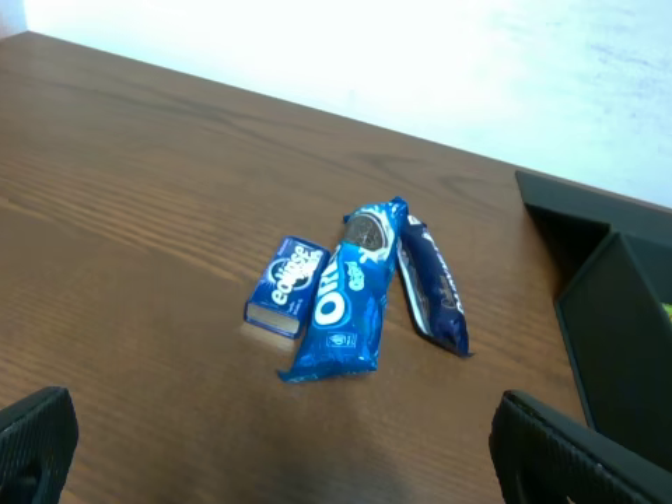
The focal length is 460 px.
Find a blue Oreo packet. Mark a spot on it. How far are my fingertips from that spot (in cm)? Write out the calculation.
Where the fingertips would meet: pixel (276, 413), depth ≈ 9.5 cm
Blue Oreo packet: pixel (338, 352), depth ≈ 26.2 cm
Forward = object depth - fingertip depth = 26.2 - 9.5 = 16.7 cm
Right of the fingertips ≈ 3.4 cm
Down from the fingertips ≈ 2.3 cm
Straight-line distance = √(forward² + right² + down²) = √(16.7² + 3.4² + 2.3²) = 17.2 cm
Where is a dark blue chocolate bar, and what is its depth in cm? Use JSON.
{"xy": [279, 305], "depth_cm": 29.2}
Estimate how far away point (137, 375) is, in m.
0.264
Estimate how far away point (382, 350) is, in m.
0.309
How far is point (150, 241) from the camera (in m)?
0.352
